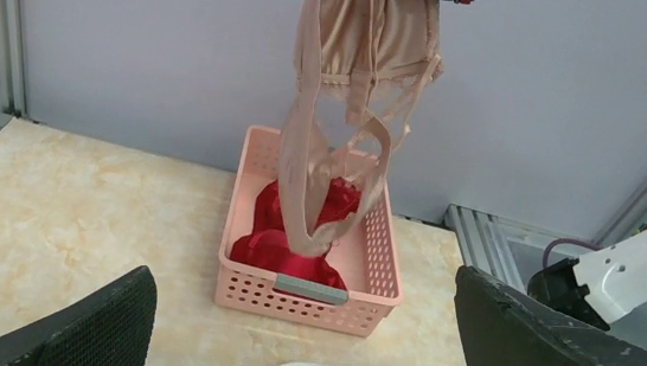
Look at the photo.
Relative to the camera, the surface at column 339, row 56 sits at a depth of 16 inches.
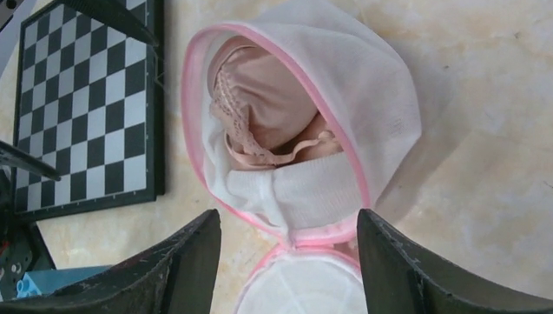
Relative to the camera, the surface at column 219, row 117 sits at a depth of 9 inches.
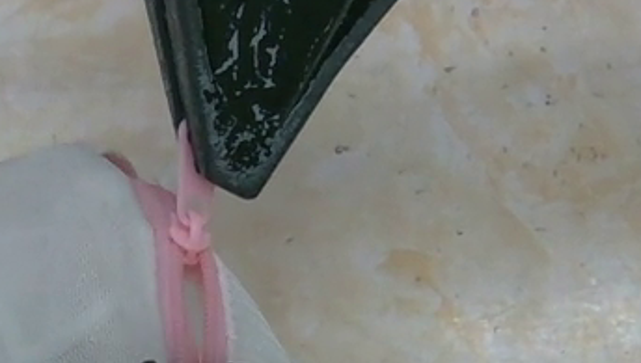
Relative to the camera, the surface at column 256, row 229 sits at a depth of 13 inches.
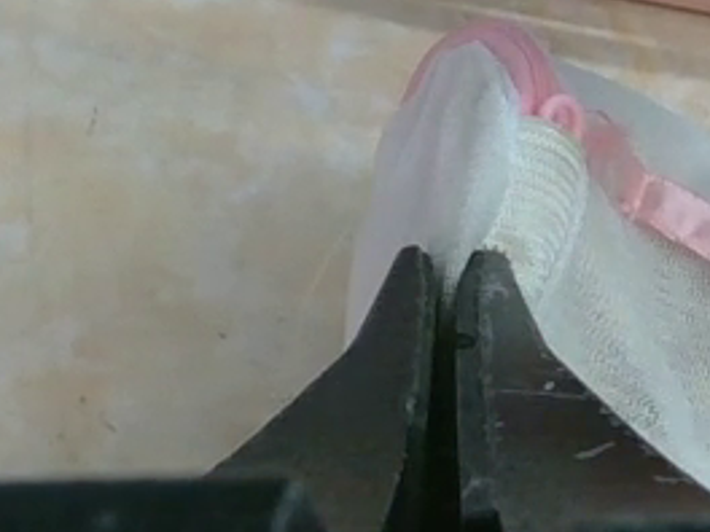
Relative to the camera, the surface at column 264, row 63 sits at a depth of 17 inches.
